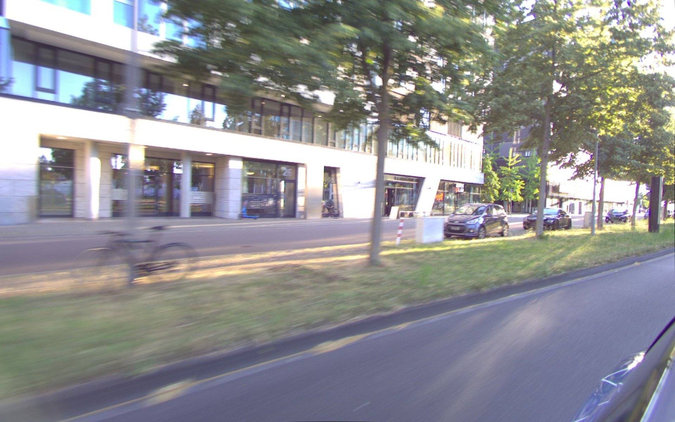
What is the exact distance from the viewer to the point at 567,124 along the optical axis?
13460 mm

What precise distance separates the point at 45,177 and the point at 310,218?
13185mm

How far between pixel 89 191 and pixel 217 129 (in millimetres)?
6544

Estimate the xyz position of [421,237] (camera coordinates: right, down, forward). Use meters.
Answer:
(2.96, 0.97, 11.65)

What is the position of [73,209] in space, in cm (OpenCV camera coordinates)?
(-1228, 12, 1650)

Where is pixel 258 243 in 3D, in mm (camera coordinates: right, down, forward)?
(-2366, 1132, 11078)

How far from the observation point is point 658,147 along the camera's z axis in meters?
18.9

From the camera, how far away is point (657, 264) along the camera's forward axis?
9.32 meters

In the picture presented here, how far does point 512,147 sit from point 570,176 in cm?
2966

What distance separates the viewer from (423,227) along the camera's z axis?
11.6 m

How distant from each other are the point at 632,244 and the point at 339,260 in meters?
11.1

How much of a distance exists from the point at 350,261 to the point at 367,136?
126 inches

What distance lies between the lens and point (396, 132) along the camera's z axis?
8751mm

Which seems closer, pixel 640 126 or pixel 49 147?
pixel 640 126

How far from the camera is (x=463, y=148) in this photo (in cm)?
3532

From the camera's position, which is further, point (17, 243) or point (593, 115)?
point (593, 115)

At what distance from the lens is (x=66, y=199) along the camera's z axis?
53.2 feet

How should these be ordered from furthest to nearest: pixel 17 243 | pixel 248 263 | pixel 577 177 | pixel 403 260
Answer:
pixel 577 177 > pixel 17 243 > pixel 403 260 > pixel 248 263

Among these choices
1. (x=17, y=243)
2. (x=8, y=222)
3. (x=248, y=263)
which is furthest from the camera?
(x=8, y=222)

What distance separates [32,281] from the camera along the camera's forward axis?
5.81 metres

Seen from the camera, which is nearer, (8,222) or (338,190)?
(8,222)

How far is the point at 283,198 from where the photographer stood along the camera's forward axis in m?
23.9

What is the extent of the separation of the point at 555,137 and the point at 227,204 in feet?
55.4
